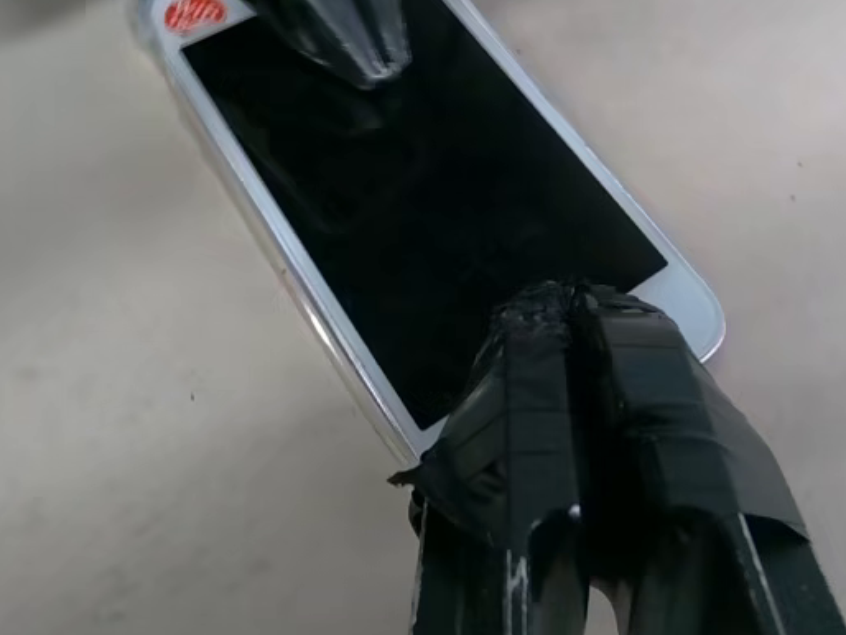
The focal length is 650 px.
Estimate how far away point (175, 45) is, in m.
0.13
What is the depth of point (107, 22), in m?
0.13
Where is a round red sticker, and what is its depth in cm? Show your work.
Pixel: (198, 9)
Opposite edges: (165, 21), (223, 2)
Size in the image = sqrt((223 - 165)^2 + (21 - 2)^2) = 61 px
Real size ≈ 1.2 cm
Distance = focal length * real size / size in the image = 650 * 1.2 / 61 = 12.8 cm
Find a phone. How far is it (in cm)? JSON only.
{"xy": [395, 288], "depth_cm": 11.1}
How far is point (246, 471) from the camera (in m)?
0.10
